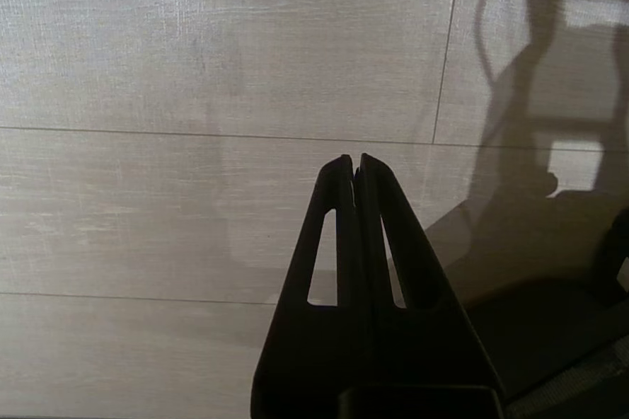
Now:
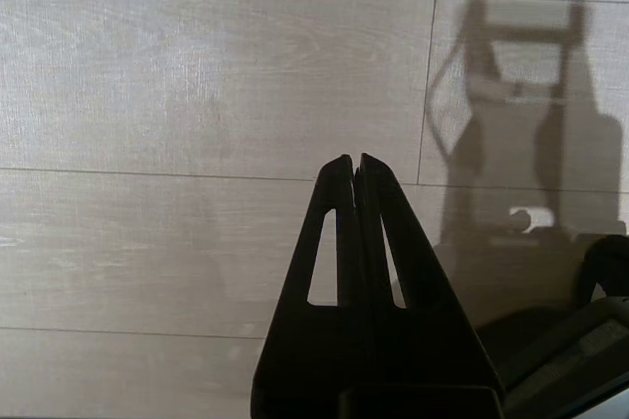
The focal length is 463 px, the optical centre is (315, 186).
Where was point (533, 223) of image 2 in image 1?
[560, 186]
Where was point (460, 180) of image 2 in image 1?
[482, 139]
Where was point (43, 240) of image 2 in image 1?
[16, 204]
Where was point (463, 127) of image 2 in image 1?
[490, 78]
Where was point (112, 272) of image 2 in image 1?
[96, 238]
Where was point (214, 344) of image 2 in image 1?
[210, 309]
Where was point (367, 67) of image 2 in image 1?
[379, 6]
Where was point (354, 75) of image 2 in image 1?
[363, 15]
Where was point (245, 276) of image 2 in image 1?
[240, 242]
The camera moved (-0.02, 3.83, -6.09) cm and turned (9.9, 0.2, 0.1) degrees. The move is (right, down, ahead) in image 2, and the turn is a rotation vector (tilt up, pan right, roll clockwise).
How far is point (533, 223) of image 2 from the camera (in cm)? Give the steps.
Same point in image 1: (560, 186)
Lens distortion: small
Corrected for the turn = (560, 186) rotated by (-9.9, -0.2, -0.1) degrees = (562, 266)
Parallax in y = 266 - 223 = 43 px
Pixels from centre = 266 - 186 = 80 px
Depth = (focal length * move down - pixels from centre * move ahead) / parallax = (463 * 3.83 - 80 * (-6.09)) / 43 = (1773.29 - (-487.2)) / 43 = 2260.49 / 43 = 52.6 cm
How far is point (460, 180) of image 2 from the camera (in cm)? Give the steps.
Same point in image 1: (482, 139)
Lens distortion: small
Corrected for the turn = (482, 139) rotated by (-9.9, -0.2, -0.1) degrees = (480, 219)
Parallax in y = 219 - 180 = 39 px
Pixels from centre = 219 - 186 = 33 px
Depth = (focal length * move down - pixels from centre * move ahead) / parallax = (463 * 3.83 - 33 * (-6.09)) / 39 = (1773.29 - (-200.97)) / 39 = 1974.26 / 39 = 50.6 cm
